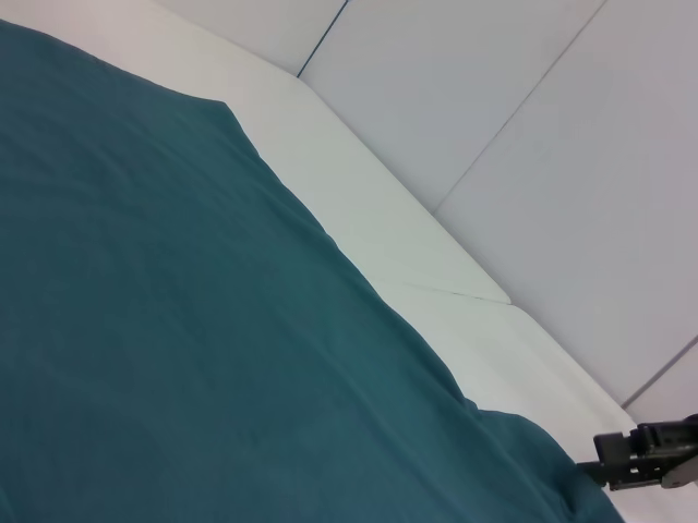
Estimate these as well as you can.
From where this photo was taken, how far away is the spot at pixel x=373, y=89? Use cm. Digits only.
109.2
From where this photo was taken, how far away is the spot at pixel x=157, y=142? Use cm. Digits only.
55.5
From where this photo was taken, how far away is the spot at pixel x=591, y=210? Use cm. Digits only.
88.0
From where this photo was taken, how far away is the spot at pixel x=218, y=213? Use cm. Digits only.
52.2
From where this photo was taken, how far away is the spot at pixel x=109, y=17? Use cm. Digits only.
75.0
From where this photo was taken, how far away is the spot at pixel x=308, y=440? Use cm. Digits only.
36.0
